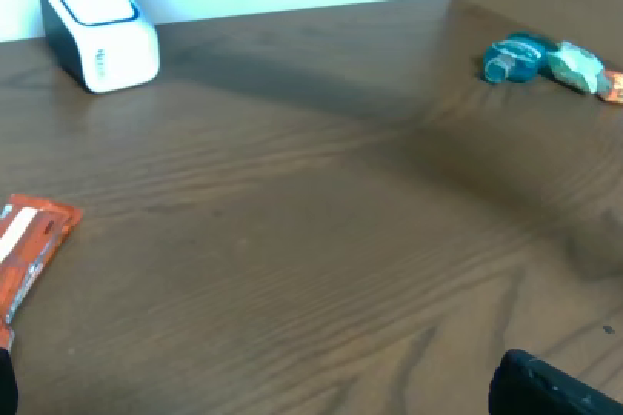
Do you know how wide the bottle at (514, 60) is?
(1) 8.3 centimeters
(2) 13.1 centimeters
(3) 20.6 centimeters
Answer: (1) 8.3 centimeters
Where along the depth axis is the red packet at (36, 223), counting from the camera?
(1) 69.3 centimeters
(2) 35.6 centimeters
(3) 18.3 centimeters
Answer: (2) 35.6 centimeters
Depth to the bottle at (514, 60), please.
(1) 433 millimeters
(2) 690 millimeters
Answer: (2) 690 millimeters
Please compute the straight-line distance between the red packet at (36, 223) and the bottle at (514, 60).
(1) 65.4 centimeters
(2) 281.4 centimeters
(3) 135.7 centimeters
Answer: (1) 65.4 centimeters
